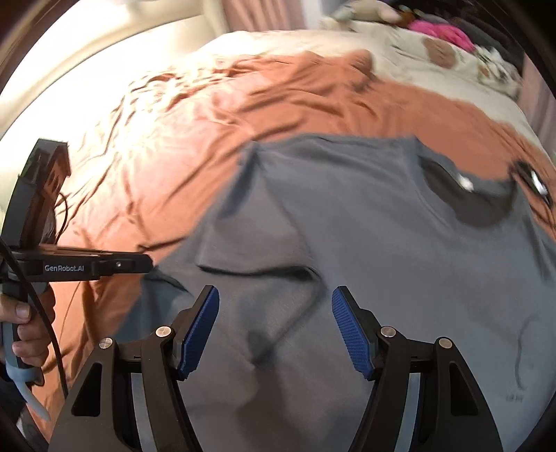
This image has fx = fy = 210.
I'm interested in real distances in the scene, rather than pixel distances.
* **straight-line distance the spot at <447, 204> to the spot at <284, 181>:** 20.0cm
* **nearest pick (the spot at <337, 185>, the spot at <196, 66>):** The spot at <337, 185>
* **far object the spot at <289, 156> vs the spot at <447, 204>:** The spot at <289, 156>
* **camera-to-spot at <242, 350> distance:** 16.4cm
* **depth at the spot at <458, 208>:** 19.0cm
* **the spot at <284, 181> distance to camera:** 24.0cm
* **Euclidean the spot at <289, 156>–the spot at <337, 185>:** 8.3cm
* **measured distance the spot at <458, 208> to the spot at <196, 66>:** 85.1cm
